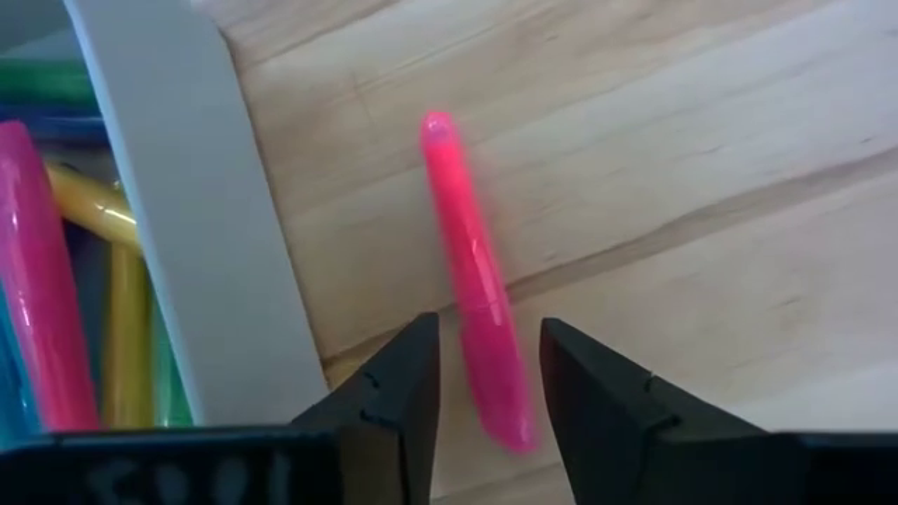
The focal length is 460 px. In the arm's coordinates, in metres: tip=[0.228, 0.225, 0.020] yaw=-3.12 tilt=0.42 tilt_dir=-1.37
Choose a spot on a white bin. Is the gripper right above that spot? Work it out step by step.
White bin: pixel (197, 211)
Spot straight below the gripper: (495, 334)
Offset right in the image ≈ -0.060 m
Offset up in the image ≈ 0.027 m
Image right, in the arm's axes = (cos(yaw), sin(yaw)) = (cos(-3.12), sin(-3.12)) = (-1.000, -0.022)
Image up, in the arm's axes = (-sin(yaw), cos(yaw)) = (0.022, -1.000)
Move = offset right * image right + offset up * image up = -0.060 * (-1.000, -0.022) + 0.027 * (0.022, -1.000) = (0.061, -0.026) m
New position = tip + move = (0.228, 0.225) + (0.061, -0.026) = (0.289, 0.199) m
Distance to move = sqrt(0.061^2 + (-0.026)^2) = 0.066 m
Lined up (within 0.02 m)? 0.066 >= 0.02, so no
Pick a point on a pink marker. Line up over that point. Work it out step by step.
Pink marker: pixel (474, 274)
Spot straight below the gripper: (495, 334)
Offset right in the image ≈ -0.005 m
Offset up in the image ≈ 0.015 m
Image right, in the arm's axes = (cos(yaw), sin(yaw)) = (cos(-3.12), sin(-3.12)) = (-1.000, -0.022)
Image up, in the arm's axes = (-sin(yaw), cos(yaw)) = (0.022, -1.000)
Move = offset right * image right + offset up * image up = -0.005 * (-1.000, -0.022) + 0.015 * (0.022, -1.000) = (0.005, -0.015) m
New position = tip + move = (0.228, 0.225) + (0.005, -0.015) = (0.233, 0.210) m
Distance to move = sqrt(0.005^2 + (-0.015)^2) = 0.016 m
Lined up before moving (within 0.02 m)? 0.016 < 0.02, so yes
